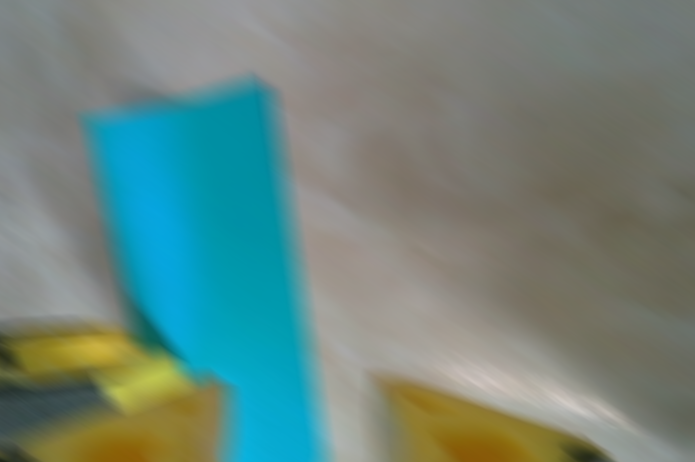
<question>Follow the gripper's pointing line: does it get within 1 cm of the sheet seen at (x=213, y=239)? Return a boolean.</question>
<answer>False</answer>
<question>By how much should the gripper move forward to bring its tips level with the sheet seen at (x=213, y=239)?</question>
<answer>Roughly 7.8 cm</answer>
